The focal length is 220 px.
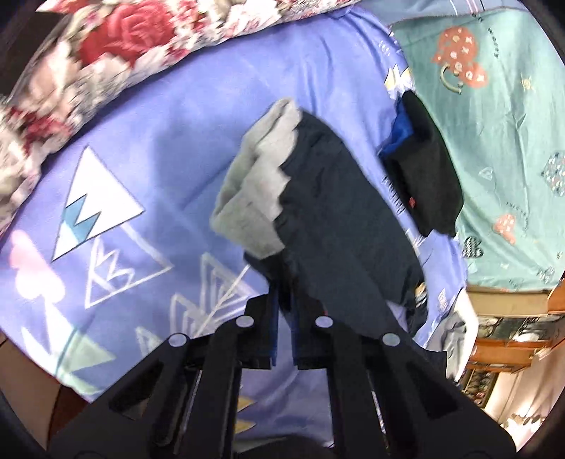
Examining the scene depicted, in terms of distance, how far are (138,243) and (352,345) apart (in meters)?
0.18

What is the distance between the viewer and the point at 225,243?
0.697ft

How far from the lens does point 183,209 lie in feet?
0.62

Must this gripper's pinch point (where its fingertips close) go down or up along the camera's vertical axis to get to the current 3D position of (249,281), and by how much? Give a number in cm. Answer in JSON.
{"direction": "down", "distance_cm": 2.5}

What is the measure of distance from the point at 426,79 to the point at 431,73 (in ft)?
0.09

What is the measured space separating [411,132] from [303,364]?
15.70 inches

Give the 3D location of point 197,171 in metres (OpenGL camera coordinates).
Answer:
(-0.083, 0.053, -0.199)

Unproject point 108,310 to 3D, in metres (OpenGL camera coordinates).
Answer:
(-0.155, -0.077, -0.136)

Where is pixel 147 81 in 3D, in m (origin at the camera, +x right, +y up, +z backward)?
(-0.140, 0.148, -0.155)

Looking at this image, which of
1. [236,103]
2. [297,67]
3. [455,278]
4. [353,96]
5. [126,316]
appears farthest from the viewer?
[455,278]

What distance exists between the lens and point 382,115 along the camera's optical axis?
1.108 feet

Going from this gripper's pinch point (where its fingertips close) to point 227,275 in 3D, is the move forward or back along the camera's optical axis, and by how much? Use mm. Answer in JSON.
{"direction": "forward", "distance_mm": 80}

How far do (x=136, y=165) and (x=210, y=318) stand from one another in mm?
165

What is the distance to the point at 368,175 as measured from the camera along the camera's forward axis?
1.080 feet

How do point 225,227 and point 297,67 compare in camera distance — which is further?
point 297,67

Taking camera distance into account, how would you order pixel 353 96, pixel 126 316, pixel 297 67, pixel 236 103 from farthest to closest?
pixel 353 96 → pixel 297 67 → pixel 236 103 → pixel 126 316

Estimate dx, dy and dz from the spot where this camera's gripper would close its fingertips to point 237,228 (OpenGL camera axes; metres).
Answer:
(-0.033, 0.032, -0.029)

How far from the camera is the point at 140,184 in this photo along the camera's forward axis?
167 mm

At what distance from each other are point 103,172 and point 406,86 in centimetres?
58.2

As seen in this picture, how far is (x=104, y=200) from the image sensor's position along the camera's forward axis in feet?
0.48

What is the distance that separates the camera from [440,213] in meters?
0.35

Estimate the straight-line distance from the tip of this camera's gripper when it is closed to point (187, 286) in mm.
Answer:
108

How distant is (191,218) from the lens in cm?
19.4

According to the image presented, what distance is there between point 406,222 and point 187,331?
0.43 meters

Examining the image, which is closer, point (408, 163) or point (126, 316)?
point (126, 316)

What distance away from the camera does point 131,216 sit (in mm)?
162

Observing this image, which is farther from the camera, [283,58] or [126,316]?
[283,58]
